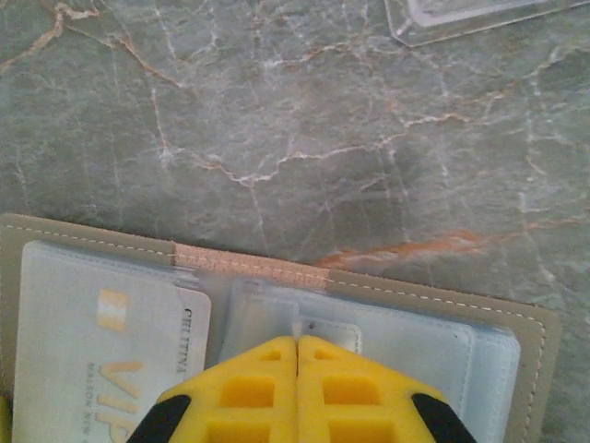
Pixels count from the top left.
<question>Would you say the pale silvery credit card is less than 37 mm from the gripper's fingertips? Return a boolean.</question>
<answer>False</answer>
